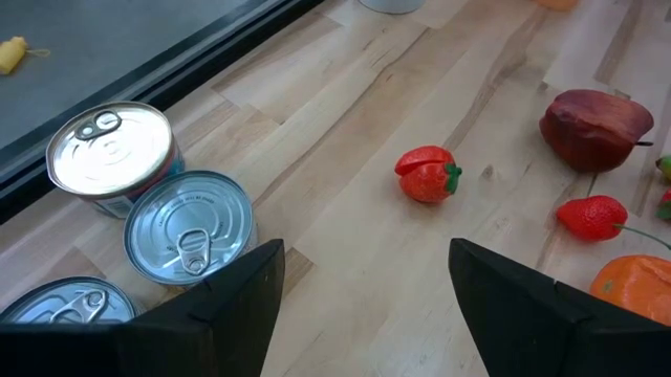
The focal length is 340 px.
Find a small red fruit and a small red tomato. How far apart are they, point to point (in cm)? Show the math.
Small red fruit: pixel (592, 216), depth: about 25.8 cm
Small red tomato: pixel (430, 173), depth: about 25.8 cm
Difference across the image: about 13.0 cm
Depth difference = 25.8 - 25.8 = 0.0 cm
Distance = sqrt(difference across the image^2 + depth difference^2) = sqrt(13.0^2 + 0.0^2) = 13.0 cm
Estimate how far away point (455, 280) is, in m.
0.101
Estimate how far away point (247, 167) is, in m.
0.295
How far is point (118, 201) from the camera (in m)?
0.237
